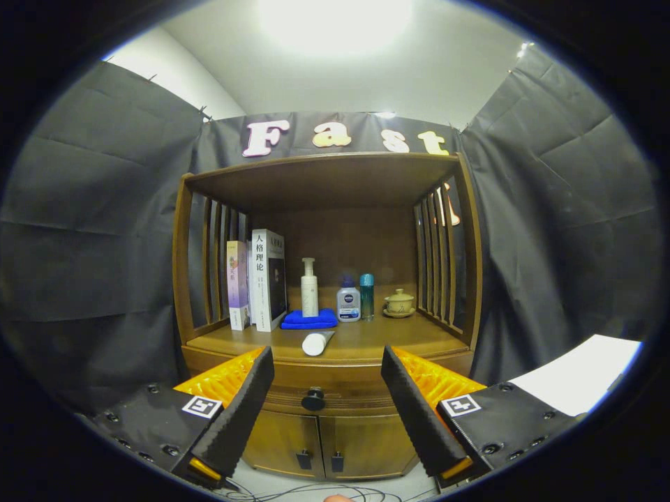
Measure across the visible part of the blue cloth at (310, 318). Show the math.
True size ≈ 13.1 cm
Edges: (282, 321), (336, 317)
Size in pixels = sqrt((336 - 282)^2 + (321 - 317)^2) = 54 px
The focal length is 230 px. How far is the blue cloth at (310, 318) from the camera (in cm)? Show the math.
Distance = focal length * true size / size in pixels = 230 * 13.1 / 54 = 55.8 cm
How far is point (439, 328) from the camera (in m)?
0.455
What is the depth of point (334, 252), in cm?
70.0
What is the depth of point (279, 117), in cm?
150.3
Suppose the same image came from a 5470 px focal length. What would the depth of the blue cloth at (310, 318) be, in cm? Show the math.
Distance = focal length * true size / size in pixels = 5470 * 13.1 / 54 = 1327.0 cm
